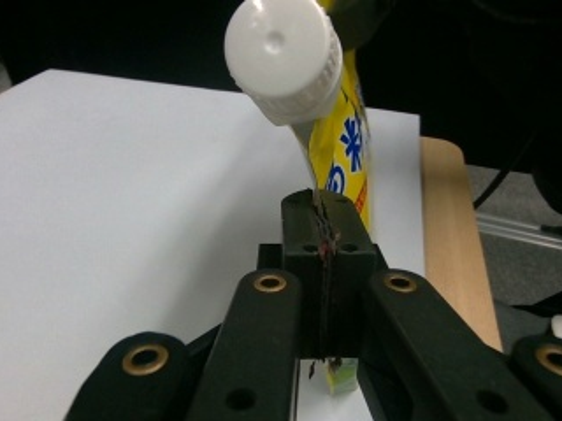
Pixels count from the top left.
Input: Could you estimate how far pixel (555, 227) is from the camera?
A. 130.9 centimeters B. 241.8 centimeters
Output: A.
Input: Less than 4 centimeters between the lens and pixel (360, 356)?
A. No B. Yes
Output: A.
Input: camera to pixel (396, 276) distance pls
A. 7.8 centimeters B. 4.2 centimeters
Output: A.
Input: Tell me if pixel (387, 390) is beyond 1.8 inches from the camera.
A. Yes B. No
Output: A.
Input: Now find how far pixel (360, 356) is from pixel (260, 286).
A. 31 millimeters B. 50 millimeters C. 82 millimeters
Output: A.
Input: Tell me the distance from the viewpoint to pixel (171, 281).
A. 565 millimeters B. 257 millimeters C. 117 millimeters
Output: B.
